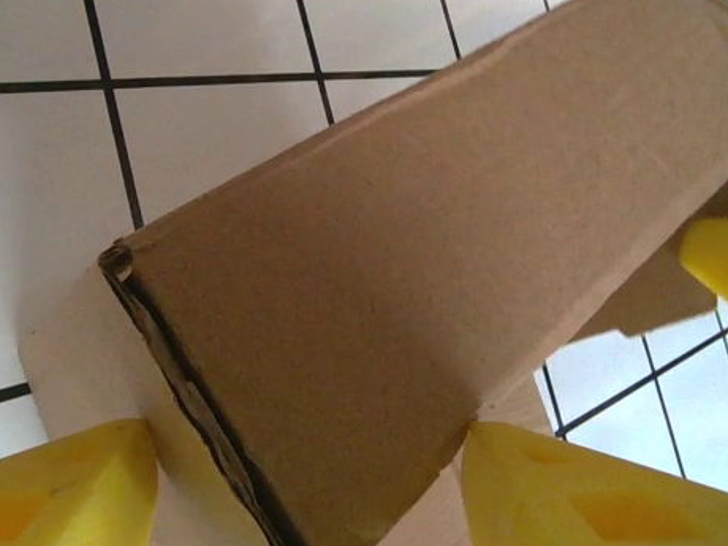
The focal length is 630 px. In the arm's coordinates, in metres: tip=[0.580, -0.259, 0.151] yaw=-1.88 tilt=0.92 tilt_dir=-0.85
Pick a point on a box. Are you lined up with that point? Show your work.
Box: pixel (309, 328)
Spot straight below the gripper: (307, 449)
Offset right in the picture ≈ -0.006 m
Offset up in the picture ≈ 0.017 m
Picture right, in the arm's axes = (cos(yaw), sin(yaw)) = (cos(-1.88), sin(-1.88)) = (-0.304, -0.953)
Picture up, in the arm's axes = (-sin(yaw), cos(yaw)) = (0.953, -0.304)
Move = offset right · picture right + offset up · picture up = -0.006 · (-0.304, -0.953) + 0.017 · (0.953, -0.304) = (0.018, 0.001) m
Target = tip + move = (0.580, -0.259) + (0.018, 0.001) = (0.598, -0.258) m
Length of the move = √(0.018² + 0.001²) = 0.018 m
Lined up (within 0.02 m)? 0.018 < 0.02, so yes
